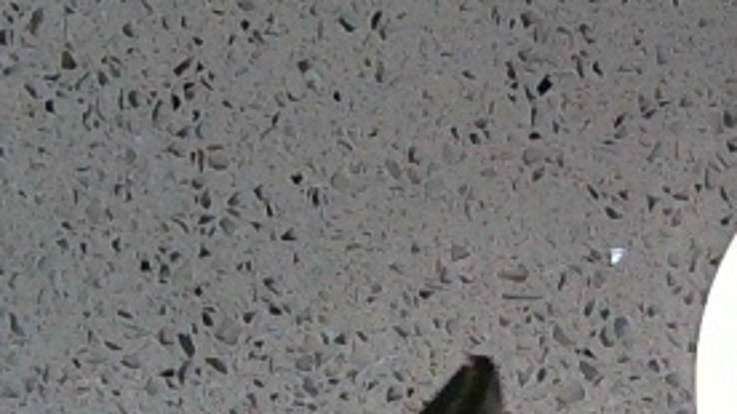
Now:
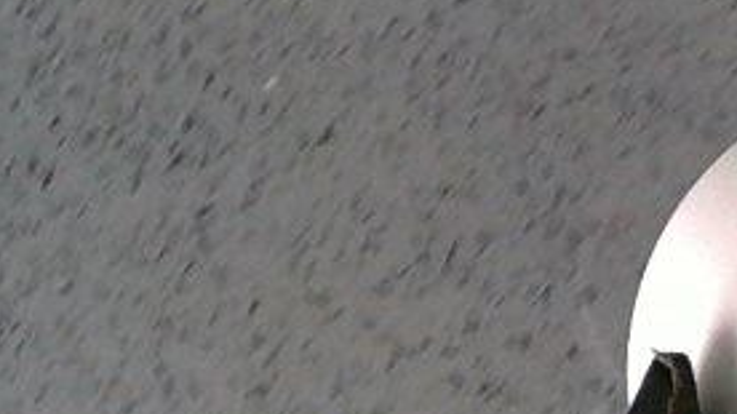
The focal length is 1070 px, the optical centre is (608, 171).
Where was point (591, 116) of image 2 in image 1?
out of view
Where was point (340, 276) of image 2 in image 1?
out of view
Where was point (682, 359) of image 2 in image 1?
on the gripper
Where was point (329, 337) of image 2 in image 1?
out of view
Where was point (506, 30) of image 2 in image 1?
out of view
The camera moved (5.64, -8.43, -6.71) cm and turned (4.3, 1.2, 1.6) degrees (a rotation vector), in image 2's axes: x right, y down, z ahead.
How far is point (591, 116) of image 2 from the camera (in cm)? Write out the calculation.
Same point in image 1: out of view, so can't triangulate
Depth by eye ≈ 23.8 cm
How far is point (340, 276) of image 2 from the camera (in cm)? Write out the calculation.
Same point in image 1: out of view, so can't triangulate
Depth by eye ≈ 23.2 cm
